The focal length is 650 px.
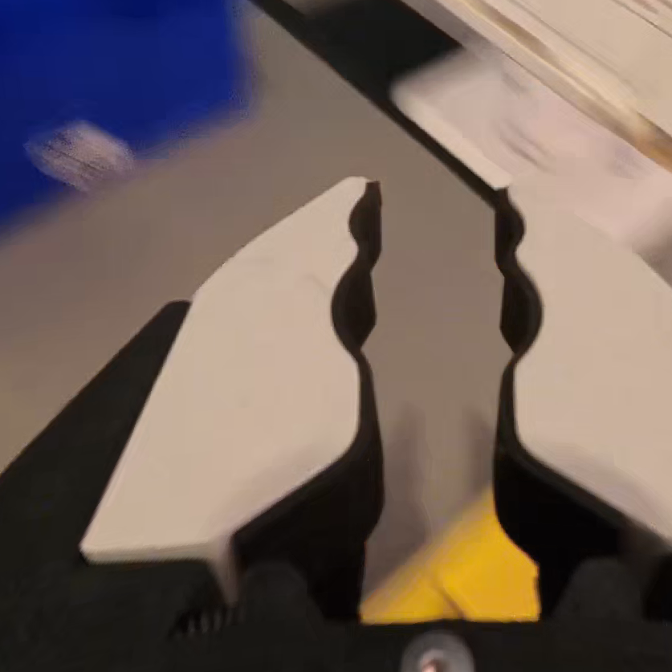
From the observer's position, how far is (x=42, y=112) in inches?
16.54

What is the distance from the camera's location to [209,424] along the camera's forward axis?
8.2cm

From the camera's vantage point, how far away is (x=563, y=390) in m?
0.079

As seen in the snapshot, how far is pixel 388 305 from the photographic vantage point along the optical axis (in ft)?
1.406

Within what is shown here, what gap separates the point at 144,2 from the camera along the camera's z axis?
0.569 meters

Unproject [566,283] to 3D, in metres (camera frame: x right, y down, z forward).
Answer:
(0.035, -0.008, 0.094)

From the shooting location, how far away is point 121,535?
73 millimetres

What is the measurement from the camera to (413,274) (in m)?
0.438

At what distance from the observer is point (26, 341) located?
436mm

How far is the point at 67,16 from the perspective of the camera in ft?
1.905
